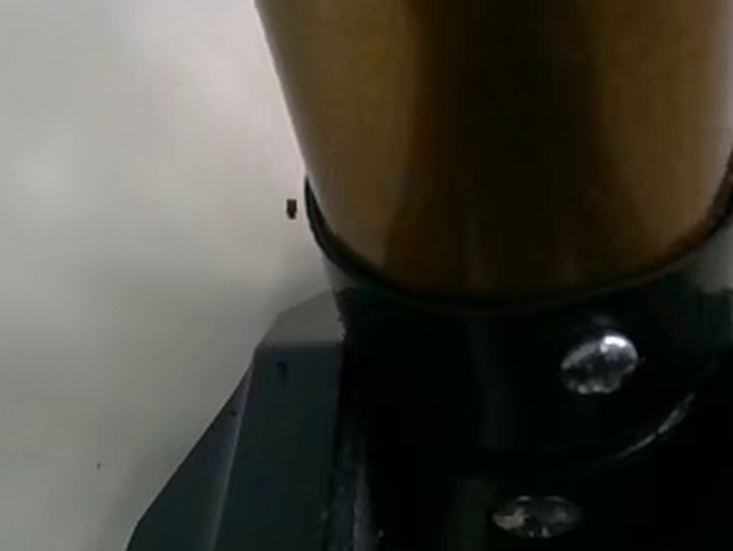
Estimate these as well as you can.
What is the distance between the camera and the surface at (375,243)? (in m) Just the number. 0.064
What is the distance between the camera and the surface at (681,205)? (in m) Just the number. 0.061
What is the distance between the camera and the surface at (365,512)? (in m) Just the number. 0.074
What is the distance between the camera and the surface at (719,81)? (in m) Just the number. 0.058
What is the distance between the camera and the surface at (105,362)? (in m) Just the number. 0.111
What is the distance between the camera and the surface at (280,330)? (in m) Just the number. 0.080
